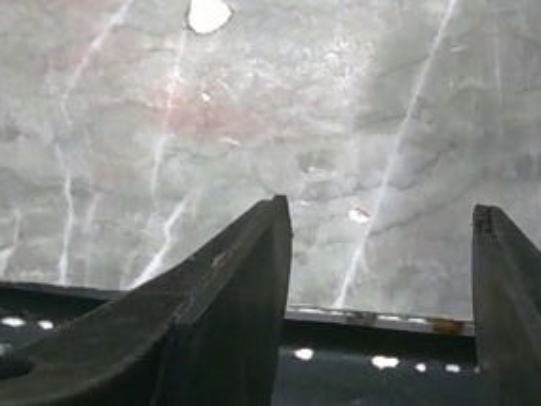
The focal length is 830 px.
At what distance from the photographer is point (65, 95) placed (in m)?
0.198

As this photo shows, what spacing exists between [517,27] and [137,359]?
0.103 meters

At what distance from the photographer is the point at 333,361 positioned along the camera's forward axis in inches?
8.06

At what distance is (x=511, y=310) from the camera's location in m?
0.091

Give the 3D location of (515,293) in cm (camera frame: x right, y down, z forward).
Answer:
(2.9, 1.1, 9.6)

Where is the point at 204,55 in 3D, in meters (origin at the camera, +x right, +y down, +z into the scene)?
(-0.014, -0.032, 0.179)

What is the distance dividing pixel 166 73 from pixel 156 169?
0.025 meters

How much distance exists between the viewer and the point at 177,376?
0.274ft

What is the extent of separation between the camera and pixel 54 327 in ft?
0.768

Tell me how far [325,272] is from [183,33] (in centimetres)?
6.3

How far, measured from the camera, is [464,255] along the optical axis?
17.9cm

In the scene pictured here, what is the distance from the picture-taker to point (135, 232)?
209 mm

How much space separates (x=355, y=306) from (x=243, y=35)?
0.224 feet

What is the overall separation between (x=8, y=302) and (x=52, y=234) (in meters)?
0.030

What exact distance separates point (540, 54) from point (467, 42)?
0.047 feet

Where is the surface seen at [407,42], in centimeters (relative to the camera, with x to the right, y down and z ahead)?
(2.7, -3.2, 16.1)

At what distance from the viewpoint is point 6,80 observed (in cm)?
20.2

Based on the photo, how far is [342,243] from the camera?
18.9 centimetres
